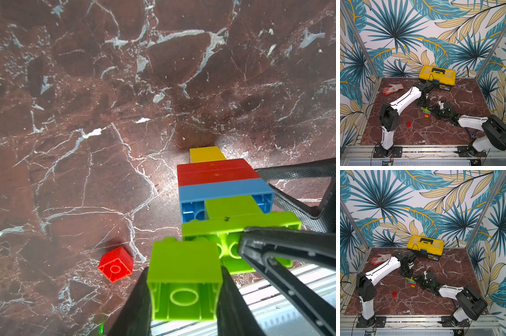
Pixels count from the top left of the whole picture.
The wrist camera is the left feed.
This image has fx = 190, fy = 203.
delta to the lime-green brick at (185, 261) (gripper frame): left 0 mm / up 15 mm / back 5 mm
